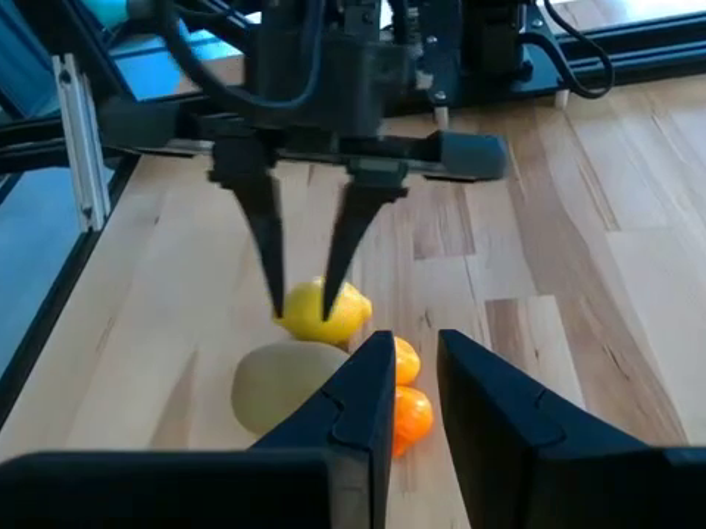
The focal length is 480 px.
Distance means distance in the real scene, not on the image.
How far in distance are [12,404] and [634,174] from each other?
46.7 centimetres

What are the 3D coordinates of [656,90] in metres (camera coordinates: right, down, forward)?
(0.267, -0.153, 0.402)

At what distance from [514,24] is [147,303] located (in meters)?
0.372

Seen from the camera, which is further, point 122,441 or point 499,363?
point 122,441

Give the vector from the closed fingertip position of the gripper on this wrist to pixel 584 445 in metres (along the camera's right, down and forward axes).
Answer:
(0.012, 0.003, -0.052)

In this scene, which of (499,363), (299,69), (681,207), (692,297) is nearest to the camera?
(499,363)

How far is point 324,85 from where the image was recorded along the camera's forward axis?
0.527ft

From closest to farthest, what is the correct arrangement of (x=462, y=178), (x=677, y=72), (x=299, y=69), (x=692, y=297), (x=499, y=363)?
(x=499, y=363), (x=299, y=69), (x=462, y=178), (x=692, y=297), (x=677, y=72)

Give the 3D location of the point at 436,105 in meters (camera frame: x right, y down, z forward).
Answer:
(0.074, -0.142, 0.419)

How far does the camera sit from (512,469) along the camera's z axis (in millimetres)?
63

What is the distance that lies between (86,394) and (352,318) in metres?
0.186

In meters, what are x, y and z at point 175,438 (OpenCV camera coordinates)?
(-0.104, 0.103, 0.286)

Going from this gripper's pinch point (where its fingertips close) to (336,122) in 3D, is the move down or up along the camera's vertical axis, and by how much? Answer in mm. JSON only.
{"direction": "up", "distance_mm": 67}

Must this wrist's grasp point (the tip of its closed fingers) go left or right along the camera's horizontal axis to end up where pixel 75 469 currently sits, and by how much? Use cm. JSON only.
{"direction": "left", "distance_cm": 3.6}

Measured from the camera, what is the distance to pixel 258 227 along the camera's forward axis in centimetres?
22.9

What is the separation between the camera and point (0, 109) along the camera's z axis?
2449mm

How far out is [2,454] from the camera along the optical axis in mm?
303

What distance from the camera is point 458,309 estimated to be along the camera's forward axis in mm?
302

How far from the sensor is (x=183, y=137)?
0.217 meters

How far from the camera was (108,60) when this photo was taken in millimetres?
439

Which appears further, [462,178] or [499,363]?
[462,178]

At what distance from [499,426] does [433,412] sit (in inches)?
8.11

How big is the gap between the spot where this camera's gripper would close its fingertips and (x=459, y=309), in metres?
0.201

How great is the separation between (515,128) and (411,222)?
138 mm

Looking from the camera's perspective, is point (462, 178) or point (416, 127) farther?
point (416, 127)

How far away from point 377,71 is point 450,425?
11.9 centimetres

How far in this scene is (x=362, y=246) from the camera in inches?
14.00
